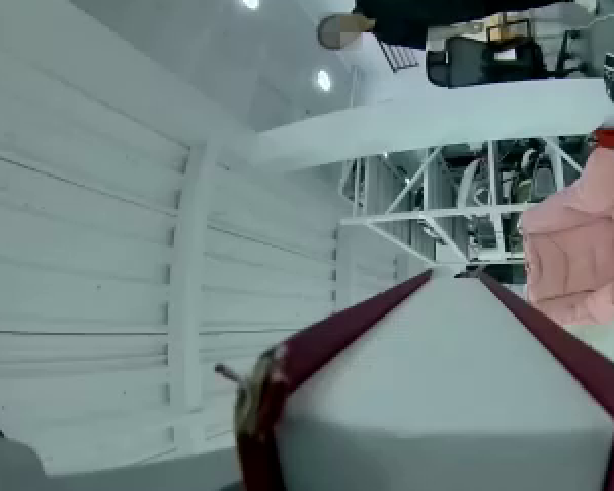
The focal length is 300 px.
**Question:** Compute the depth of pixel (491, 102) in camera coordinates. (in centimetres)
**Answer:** I'd estimate 140.7 cm.

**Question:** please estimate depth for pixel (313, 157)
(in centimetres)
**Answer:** 222.4 cm.

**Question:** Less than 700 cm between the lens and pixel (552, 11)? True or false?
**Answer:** True.

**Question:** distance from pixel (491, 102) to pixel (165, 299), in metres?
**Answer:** 2.266 m or so.

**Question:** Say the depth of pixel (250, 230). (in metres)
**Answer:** It's roughly 2.702 m from the lens.

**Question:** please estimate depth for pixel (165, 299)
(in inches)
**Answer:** Roughly 80.6 in from the viewpoint.

